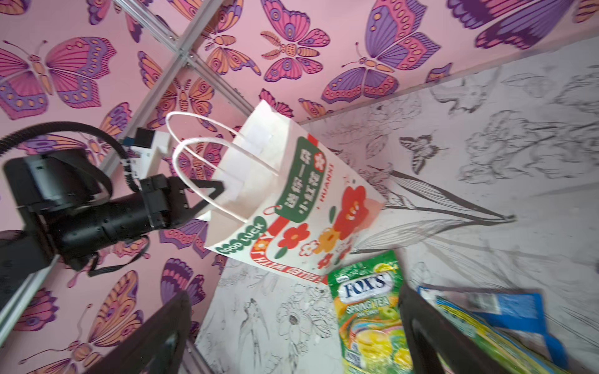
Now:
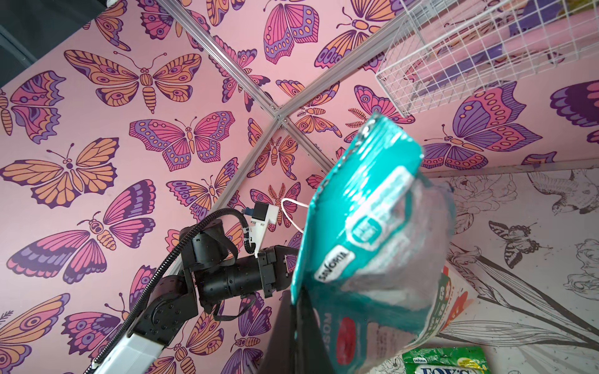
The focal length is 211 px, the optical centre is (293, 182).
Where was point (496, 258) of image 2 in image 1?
[405, 169]
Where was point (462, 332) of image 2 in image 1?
[378, 243]
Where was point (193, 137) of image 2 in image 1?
[46, 71]
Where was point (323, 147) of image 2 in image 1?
[244, 91]
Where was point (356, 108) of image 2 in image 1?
[268, 31]
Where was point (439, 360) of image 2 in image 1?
[358, 273]
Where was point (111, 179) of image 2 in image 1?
out of view
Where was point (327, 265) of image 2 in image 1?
moved
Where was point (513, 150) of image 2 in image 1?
[418, 66]
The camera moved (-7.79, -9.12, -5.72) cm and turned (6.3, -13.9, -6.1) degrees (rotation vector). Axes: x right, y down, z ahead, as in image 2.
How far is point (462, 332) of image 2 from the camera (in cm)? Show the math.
Same point in image 1: (378, 243)
Lens distortion: small, but non-square pixels can throw off triangulation
Depth ~ 38.5 cm
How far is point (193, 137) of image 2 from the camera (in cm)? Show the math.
Same point in image 1: (46, 71)
Lens distortion: small, but non-square pixels can throw off triangulation
Depth ~ 67.4 cm
